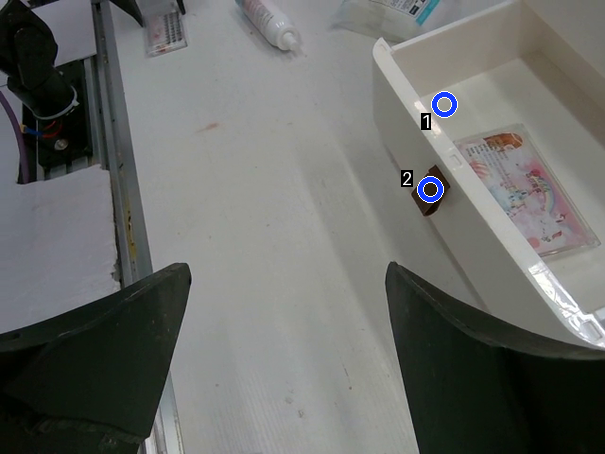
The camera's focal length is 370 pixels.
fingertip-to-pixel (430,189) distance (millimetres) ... 159
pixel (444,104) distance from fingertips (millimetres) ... 280
